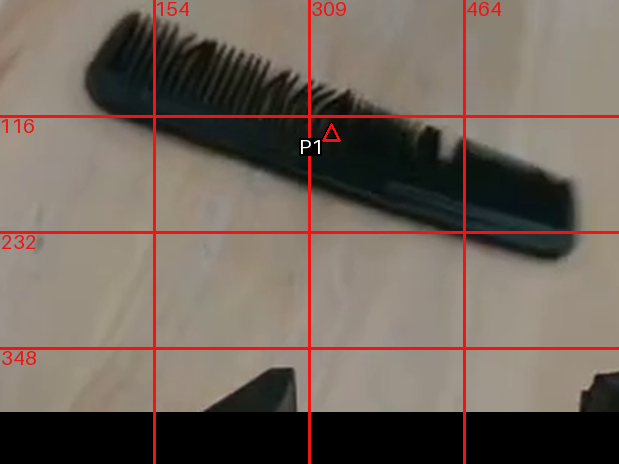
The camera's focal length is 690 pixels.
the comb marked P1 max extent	0.131 m.
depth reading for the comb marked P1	0.178 m.
